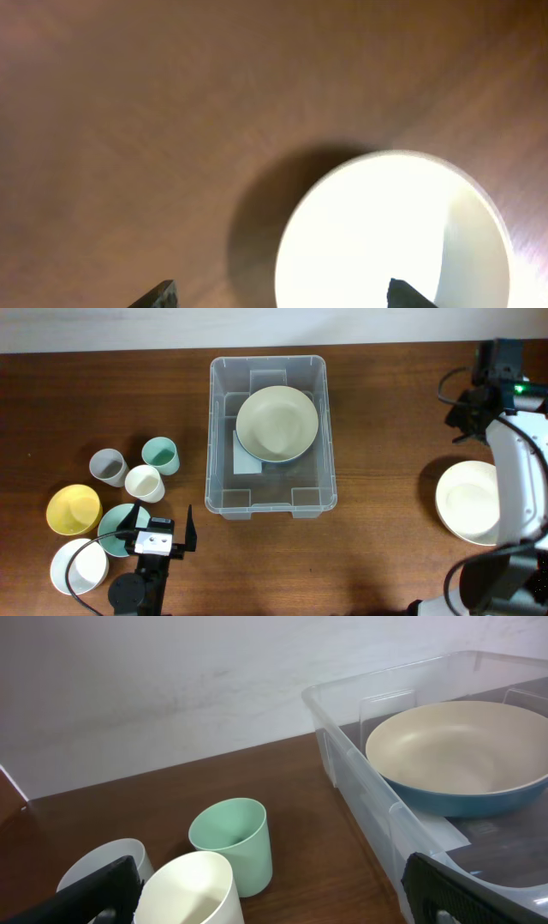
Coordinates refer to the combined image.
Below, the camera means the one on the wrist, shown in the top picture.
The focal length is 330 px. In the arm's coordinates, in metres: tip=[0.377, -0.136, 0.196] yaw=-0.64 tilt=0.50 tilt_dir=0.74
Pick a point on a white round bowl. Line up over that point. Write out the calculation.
White round bowl: at (391, 261)
Going straight down, the gripper lands at: (252, 229)
Offset right in the image: about 0.132 m
Offset up in the image: about -0.030 m
Image right, in the arm's axes = (cos(yaw), sin(yaw)) = (cos(-0.64), sin(-0.64)) = (0.802, -0.597)
Image up, in the arm's axes = (-sin(yaw), cos(yaw)) = (0.597, 0.802)
Move = offset right * image right + offset up * image up = 0.132 * (0.802, -0.597) + (-0.030) * (0.597, 0.802) = (0.088, -0.103) m
Goal = tip + move = (0.377, -0.136) + (0.088, -0.103) = (0.465, -0.239) m
Distance to move = sqrt(0.088^2 + (-0.103)^2) = 0.135 m
Lined up to begin with (within 0.02 m)? 0.135 >= 0.02, so no
